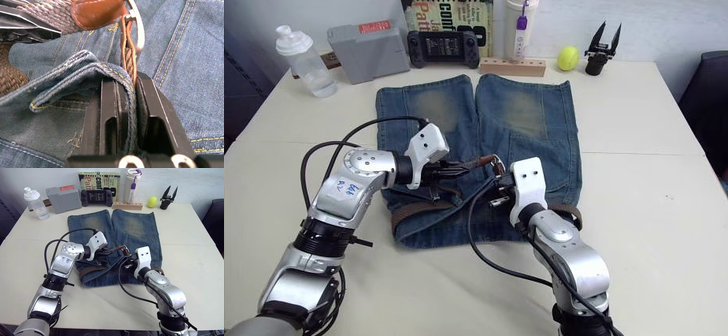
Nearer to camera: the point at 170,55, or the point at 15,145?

point at 15,145

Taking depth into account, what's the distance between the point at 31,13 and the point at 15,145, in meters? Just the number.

0.101

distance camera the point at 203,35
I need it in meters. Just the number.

0.149

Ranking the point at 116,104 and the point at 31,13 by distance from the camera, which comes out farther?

point at 31,13

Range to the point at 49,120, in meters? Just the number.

0.111

